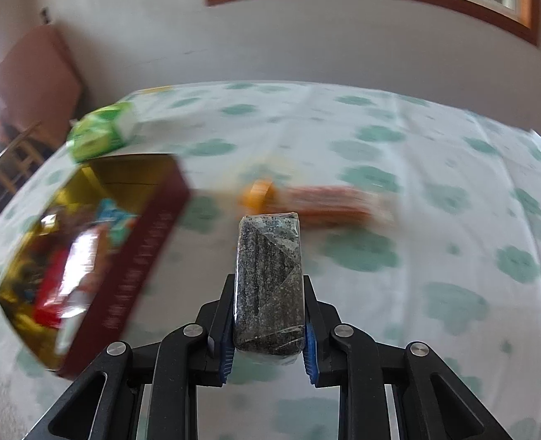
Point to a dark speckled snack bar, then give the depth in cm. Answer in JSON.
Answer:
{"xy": [269, 283], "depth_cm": 9.4}

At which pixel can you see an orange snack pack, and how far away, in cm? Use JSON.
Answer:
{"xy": [319, 202], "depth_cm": 21.9}

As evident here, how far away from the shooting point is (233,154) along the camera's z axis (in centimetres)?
31.7

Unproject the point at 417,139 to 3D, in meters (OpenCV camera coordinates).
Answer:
(0.207, -0.111, 0.301)

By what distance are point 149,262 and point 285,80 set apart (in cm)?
112.8

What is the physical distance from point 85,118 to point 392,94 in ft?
1.97

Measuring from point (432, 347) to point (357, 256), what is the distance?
0.10 meters

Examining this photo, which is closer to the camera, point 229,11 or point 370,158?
point 370,158

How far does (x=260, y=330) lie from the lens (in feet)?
0.28

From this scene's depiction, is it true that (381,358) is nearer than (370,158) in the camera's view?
Yes

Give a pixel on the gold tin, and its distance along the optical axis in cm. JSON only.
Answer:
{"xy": [133, 258], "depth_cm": 18.7}

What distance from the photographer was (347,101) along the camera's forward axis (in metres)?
0.39

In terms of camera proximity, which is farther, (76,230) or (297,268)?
(76,230)

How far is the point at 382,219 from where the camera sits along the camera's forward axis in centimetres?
22.3

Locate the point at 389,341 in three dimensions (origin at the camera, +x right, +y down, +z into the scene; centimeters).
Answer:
(8.5, 8.6, 15.2)

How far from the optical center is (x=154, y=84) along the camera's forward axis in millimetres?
1357

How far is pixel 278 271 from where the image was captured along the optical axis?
96mm

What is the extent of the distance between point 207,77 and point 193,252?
51.19 inches

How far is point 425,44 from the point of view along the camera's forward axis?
0.69 metres

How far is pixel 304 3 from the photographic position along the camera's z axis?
769 millimetres

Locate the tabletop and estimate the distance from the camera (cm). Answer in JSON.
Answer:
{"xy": [451, 225], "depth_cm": 20.6}
